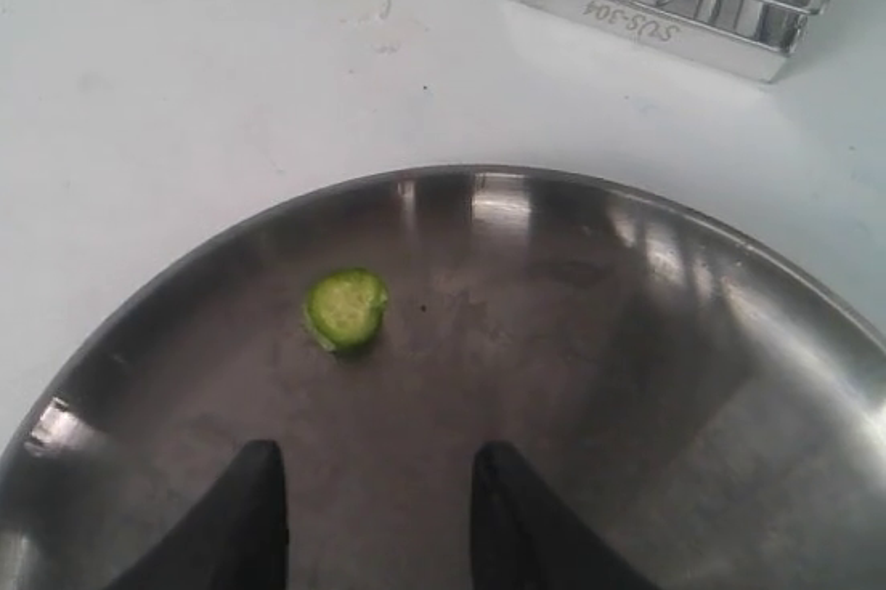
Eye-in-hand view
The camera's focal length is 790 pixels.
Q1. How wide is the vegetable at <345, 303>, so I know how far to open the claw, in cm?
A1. About 2.2 centimetres, judging by the image.

